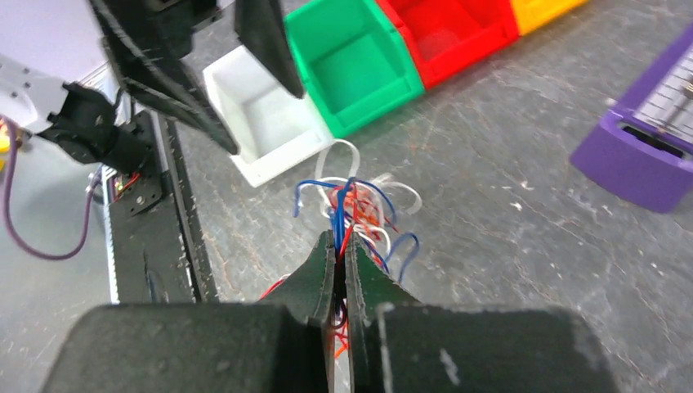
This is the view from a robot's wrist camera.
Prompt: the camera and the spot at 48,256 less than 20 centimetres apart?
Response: no

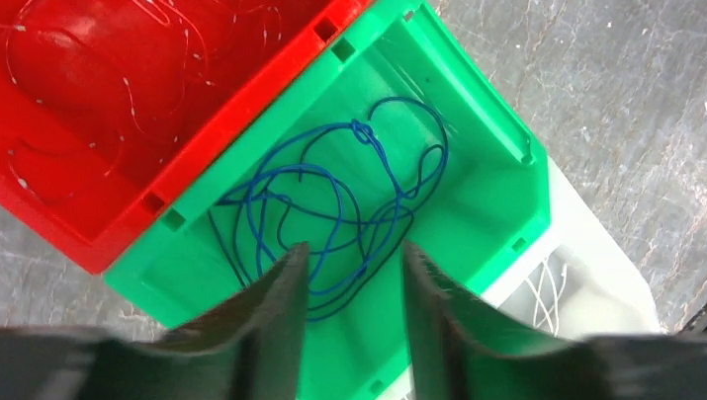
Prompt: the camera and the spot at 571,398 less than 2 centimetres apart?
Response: no

